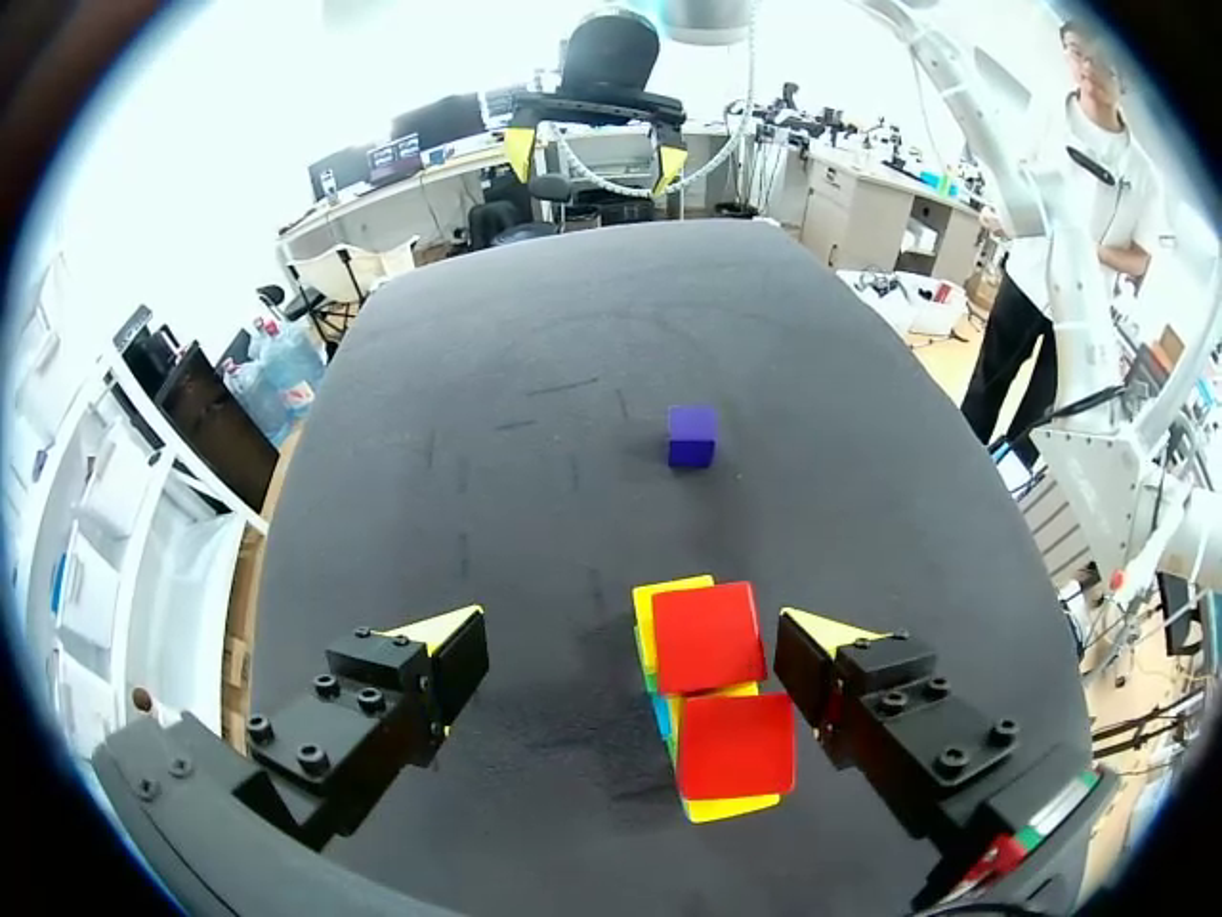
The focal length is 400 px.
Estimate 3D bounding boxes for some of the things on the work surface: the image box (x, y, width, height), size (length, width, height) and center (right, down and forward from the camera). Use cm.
- purple cube: [668, 405, 48, 63], [3.1, 3.1, 3.0], [5.6, -1.3, 27.9] cm

